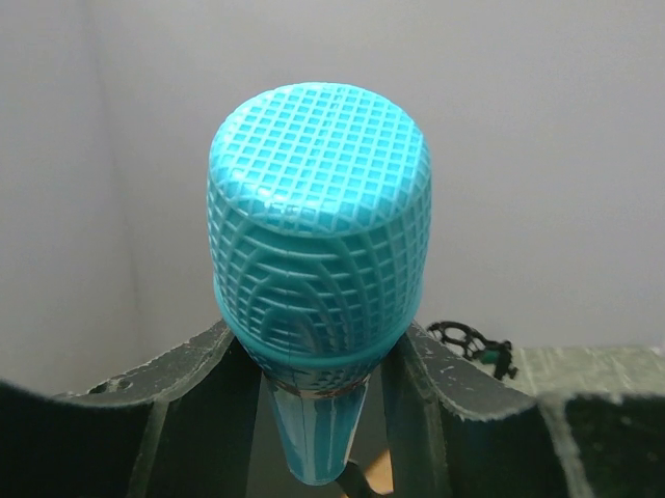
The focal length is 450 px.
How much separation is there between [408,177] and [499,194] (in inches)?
33.38

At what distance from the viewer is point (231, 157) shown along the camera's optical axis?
73 mm

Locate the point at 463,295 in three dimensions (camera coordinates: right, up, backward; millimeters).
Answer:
(282, -99, -955)

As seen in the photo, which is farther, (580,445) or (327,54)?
(327,54)

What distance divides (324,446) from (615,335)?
1.13 metres

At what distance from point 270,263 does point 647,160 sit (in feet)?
3.30

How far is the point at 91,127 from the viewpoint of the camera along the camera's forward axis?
2.228ft

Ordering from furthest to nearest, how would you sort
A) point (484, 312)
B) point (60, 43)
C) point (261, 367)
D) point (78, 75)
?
point (484, 312)
point (78, 75)
point (60, 43)
point (261, 367)

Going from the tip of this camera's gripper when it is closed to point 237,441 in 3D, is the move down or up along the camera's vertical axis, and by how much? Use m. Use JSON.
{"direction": "down", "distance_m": 0.023}

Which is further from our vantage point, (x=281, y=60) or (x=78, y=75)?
(x=281, y=60)

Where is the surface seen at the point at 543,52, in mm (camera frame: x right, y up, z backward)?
(359, 334, -748)

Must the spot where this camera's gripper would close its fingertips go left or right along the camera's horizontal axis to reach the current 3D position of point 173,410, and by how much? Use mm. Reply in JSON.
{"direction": "left", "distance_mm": 20}

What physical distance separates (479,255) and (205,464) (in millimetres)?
902

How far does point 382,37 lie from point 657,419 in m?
0.78

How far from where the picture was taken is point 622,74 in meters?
0.77

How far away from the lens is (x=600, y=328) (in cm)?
102.5

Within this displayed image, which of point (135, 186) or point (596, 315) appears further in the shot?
point (596, 315)

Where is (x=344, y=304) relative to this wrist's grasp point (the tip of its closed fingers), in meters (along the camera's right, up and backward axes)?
(0.004, 0.009, 0.070)

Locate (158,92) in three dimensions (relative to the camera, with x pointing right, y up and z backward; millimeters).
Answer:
(-283, 255, -736)

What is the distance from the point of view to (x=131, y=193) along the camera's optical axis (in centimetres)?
80.3

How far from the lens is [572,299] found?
983 mm

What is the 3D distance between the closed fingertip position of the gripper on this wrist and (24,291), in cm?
48.2

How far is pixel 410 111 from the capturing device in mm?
778

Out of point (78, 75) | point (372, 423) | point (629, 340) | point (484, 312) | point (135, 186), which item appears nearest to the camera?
point (78, 75)

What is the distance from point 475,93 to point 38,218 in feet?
2.23

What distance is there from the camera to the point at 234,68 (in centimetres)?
73.1

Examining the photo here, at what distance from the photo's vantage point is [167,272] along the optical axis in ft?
2.87
